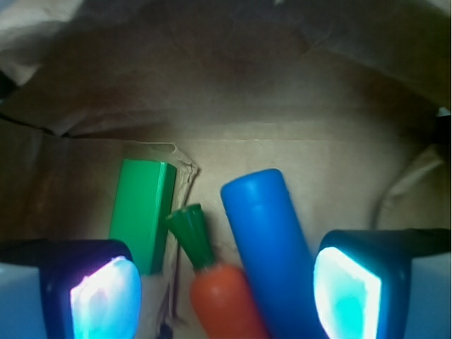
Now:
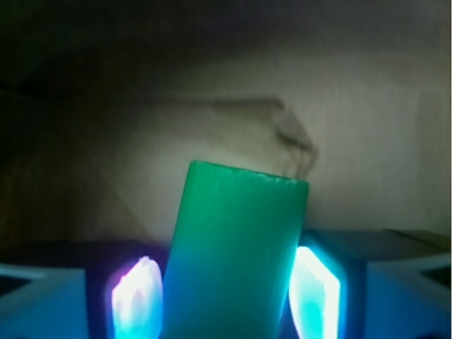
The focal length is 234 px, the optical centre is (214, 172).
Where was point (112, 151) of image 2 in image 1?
[106, 168]
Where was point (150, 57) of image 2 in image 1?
[126, 122]
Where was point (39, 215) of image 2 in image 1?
[62, 202]
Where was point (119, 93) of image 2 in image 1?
[110, 139]
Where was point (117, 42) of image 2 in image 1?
[110, 115]
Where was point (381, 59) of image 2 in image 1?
[231, 127]
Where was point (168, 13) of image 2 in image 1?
[135, 104]
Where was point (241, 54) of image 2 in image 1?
[169, 123]
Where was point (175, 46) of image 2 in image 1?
[138, 118]
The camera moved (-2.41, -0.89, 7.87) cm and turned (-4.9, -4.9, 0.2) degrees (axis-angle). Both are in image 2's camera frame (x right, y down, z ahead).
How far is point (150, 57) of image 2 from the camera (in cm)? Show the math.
Match in image 1: (126, 122)
Lens distortion: small
Corrected for the turn = (126, 122) rotated by (4.9, 4.9, -0.2) degrees = (146, 103)
Parallax in y = 103 - 57 = 46 px
Pixels from centre = 103 - 172 = -69 px
Depth = (focal length · move down - pixels from centre · move ahead) / parallax = (234 · (-0.89) - (-69) · 7.87) / 46 = (-208.26 - (-543.03)) / 46 = 334.77 / 46 = 7.3 cm
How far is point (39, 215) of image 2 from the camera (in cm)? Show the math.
Match in image 1: (62, 202)
Lens distortion: too large to triangulate
Depth by eye ≈ 8.2 cm
